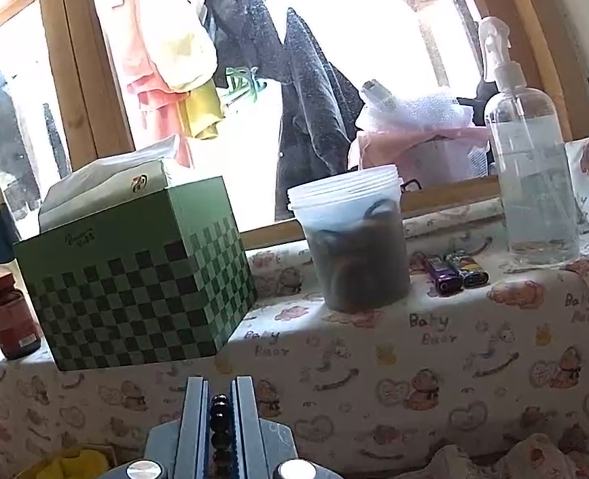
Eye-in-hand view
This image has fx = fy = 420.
Q: I'd like the distance from the camera to the plastic tub at (x=358, y=244).
A: 319 mm
Q: Tell me the distance from the viewpoint to the yellow-lined box at (x=66, y=472).
A: 351 mm
Q: Roughly how far is the yellow-lined box at (x=66, y=472) from point (x=335, y=314) in the actual scene?
A: 337 mm
Q: Checking: how far is the spray bottle at (x=528, y=149) from my camera right now?
A: 315 mm
Q: What distance is point (x=257, y=263) from the camera at?
A: 433 mm
